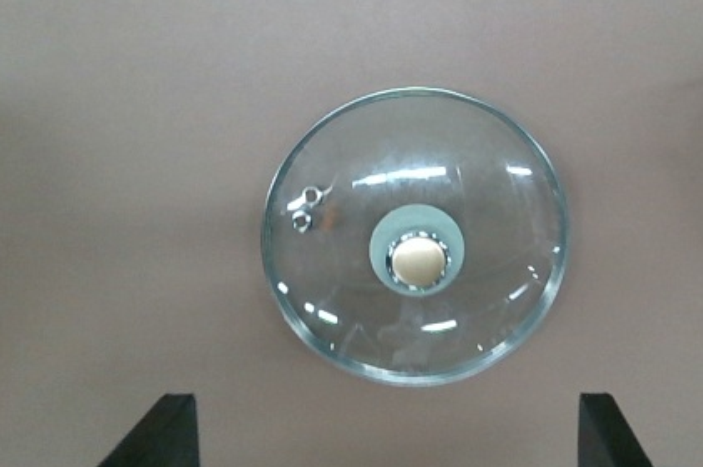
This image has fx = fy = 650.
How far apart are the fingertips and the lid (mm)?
296 millimeters

